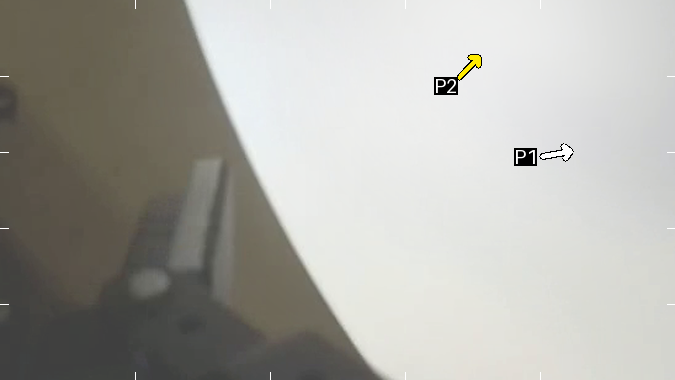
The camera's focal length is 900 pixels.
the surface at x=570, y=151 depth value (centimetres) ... 29.7
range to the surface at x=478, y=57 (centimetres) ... 29.4
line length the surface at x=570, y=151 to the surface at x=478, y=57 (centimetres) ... 4.3
